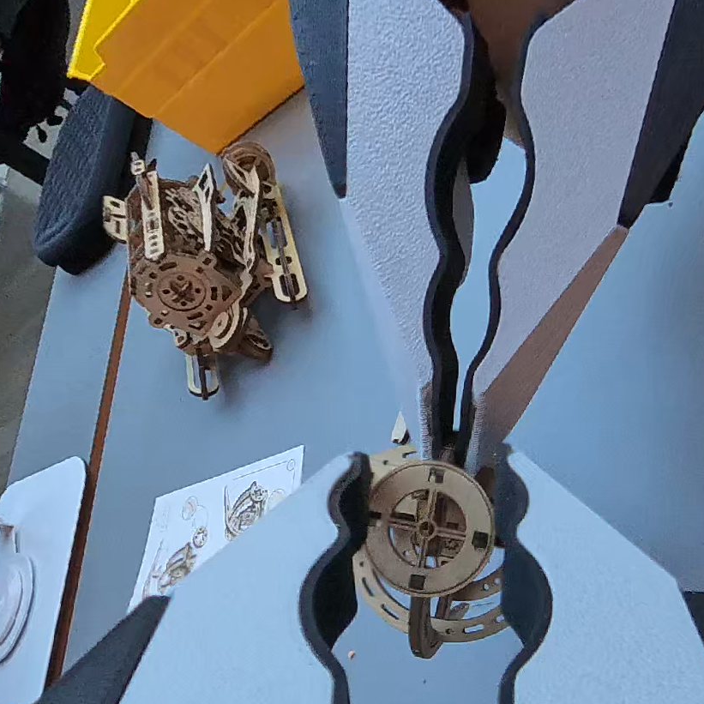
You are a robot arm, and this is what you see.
Input: The partly built wooden model at [201, 266] from the point at [542, 209], distance?
Output: It comes to 27.1 cm.
Input: Depth reading at the wooden wheel assembly at [429, 538]?
Output: It's 14.3 cm away.
Input: Report the depth value at the partly built wooden model at [201, 266].
Output: Looks like 39.3 cm.
Input: Depth reading at the point at [287, 574]?
Output: 9.5 cm or so.
Input: Give me the range from the camera to the point at [605, 333].
Output: Somewhere near 25.8 cm.
